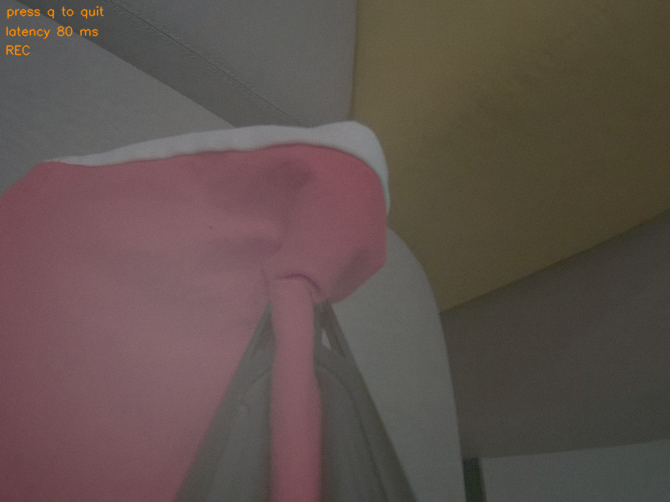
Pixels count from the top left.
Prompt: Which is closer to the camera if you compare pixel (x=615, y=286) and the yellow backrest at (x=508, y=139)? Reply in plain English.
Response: The yellow backrest at (x=508, y=139), I think.

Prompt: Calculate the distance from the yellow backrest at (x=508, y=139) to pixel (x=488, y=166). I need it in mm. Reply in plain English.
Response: Just about 32 mm.

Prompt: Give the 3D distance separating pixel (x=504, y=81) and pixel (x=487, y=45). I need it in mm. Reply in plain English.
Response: About 60 mm, straight-line.

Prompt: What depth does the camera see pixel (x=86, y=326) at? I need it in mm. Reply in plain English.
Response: Around 100 mm.

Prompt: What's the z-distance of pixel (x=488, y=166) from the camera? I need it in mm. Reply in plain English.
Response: Looks like 403 mm.

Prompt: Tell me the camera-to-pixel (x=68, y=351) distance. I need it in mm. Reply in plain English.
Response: It's about 98 mm away.

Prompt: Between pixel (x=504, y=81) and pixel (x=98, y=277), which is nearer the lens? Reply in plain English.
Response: Pretty sure it's pixel (x=98, y=277).

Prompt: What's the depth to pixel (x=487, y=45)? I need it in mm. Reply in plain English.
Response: Depth: 398 mm.

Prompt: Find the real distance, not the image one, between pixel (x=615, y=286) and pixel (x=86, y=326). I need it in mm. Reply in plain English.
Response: Around 578 mm.

